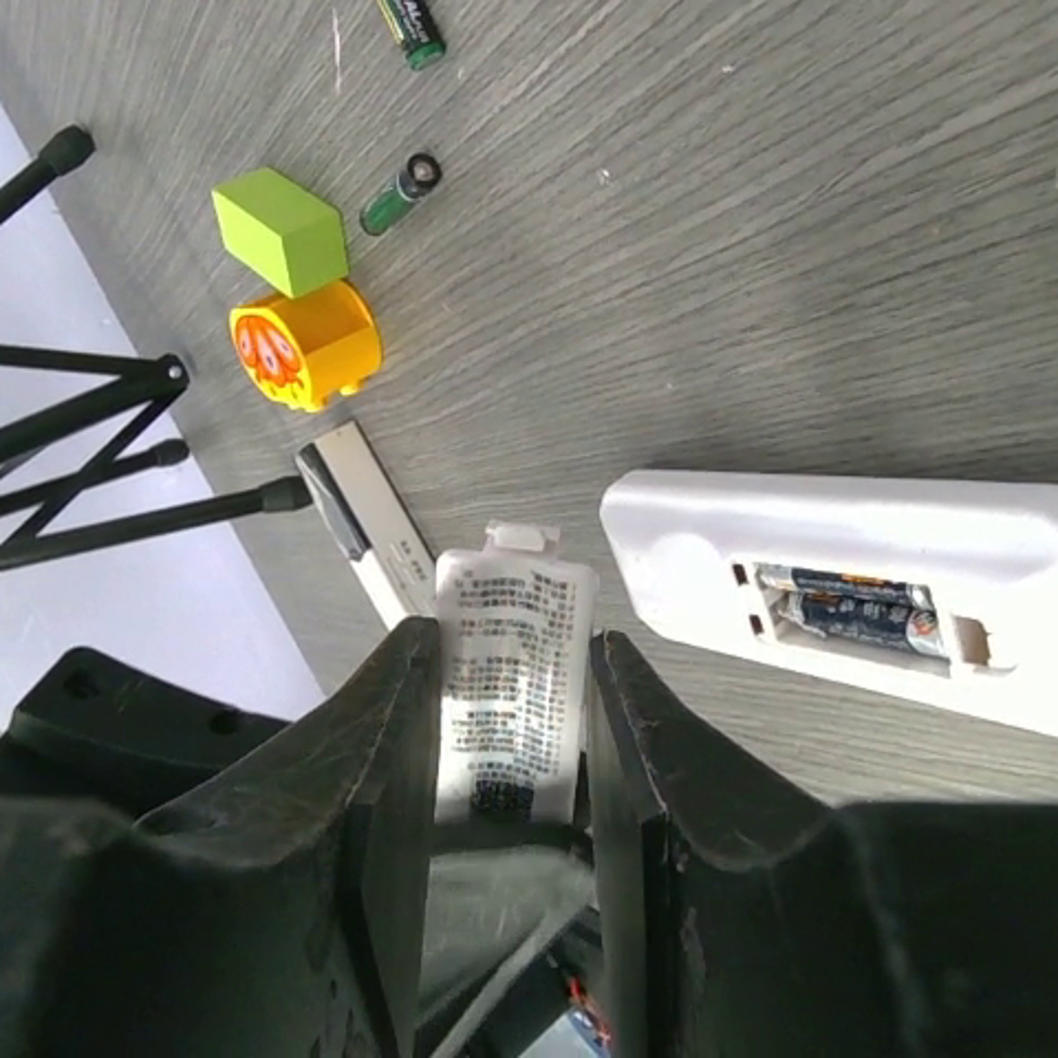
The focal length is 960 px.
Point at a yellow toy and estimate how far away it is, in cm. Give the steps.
Position in the image: (307, 340)
Opposite edges: (296, 298), (323, 407)
Size in the image = sqrt((323 - 296)**2 + (407 - 298)**2) = 112 px
Real size ~ 4.0 cm
Depth = focal length * real size / size in the image = 960 * 4.0 / 112 = 34.3 cm
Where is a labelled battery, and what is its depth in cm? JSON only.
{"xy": [898, 627], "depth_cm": 19.3}
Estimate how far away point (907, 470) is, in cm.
19.6
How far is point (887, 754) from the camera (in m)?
0.245
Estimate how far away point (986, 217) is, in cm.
15.8
